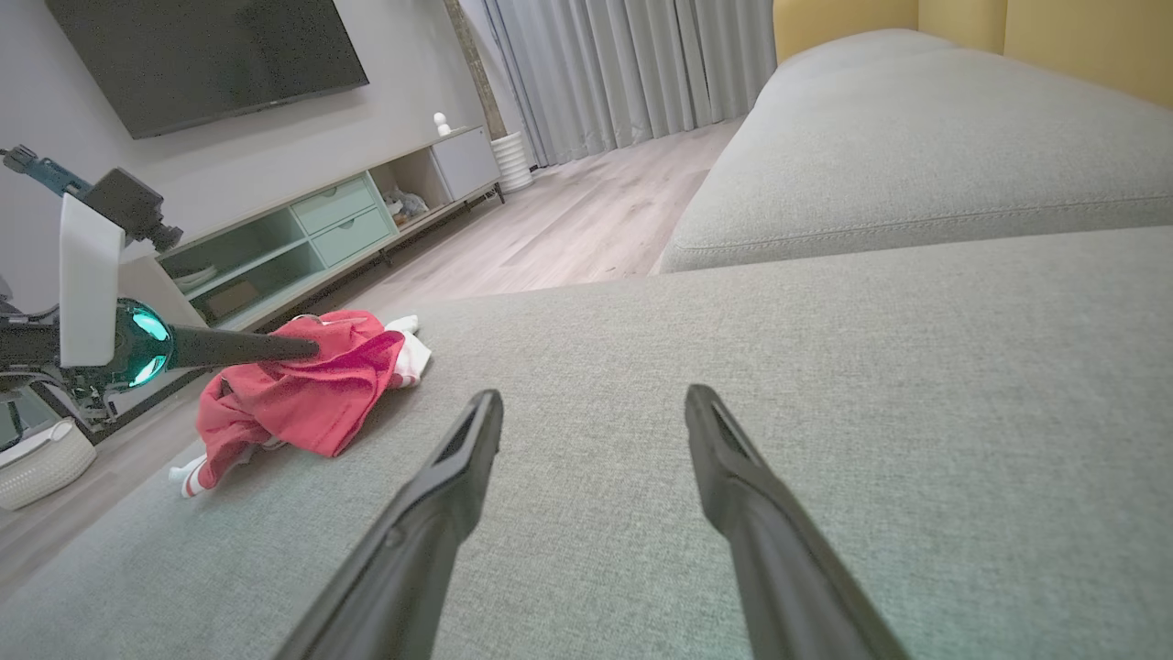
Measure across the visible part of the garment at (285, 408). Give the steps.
Physical span ≈ 21.0 cm
Endpoints: (183, 485), (409, 316)
Span in the image = √((409 − 183)² + (485 − 316)²) = 282 px
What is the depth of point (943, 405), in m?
0.168
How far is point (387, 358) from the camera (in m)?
0.305
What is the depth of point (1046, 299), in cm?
20.2
